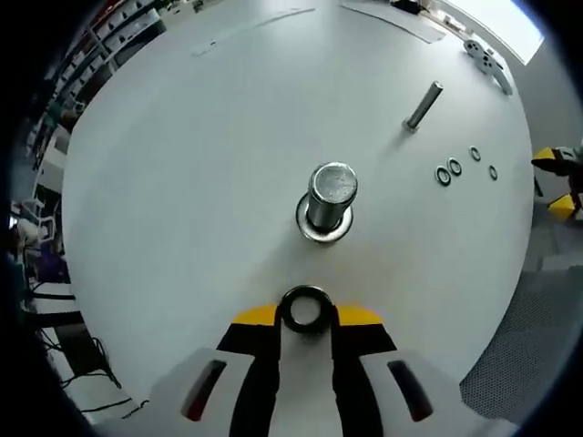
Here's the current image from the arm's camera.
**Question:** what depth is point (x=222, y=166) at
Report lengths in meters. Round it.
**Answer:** Looks like 0.15 meters.

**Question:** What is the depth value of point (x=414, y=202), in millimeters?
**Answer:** Depth: 138 millimeters.

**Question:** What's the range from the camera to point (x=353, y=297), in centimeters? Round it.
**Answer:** 13 centimeters.

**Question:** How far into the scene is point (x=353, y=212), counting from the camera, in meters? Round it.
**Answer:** Around 0.14 meters.

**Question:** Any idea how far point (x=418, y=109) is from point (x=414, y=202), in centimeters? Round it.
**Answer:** Straight line: 8 centimeters.

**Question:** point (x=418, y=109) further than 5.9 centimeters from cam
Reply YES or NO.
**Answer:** YES.

